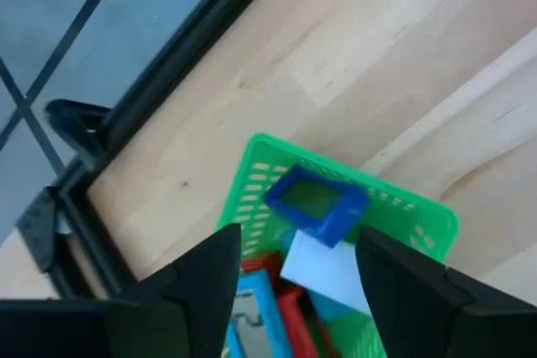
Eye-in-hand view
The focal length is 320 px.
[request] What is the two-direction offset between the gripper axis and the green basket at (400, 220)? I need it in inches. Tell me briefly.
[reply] You'd move 2.9 in to the right and 1.4 in down.
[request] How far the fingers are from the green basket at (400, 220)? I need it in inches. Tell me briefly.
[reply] Close to 4.7 in.
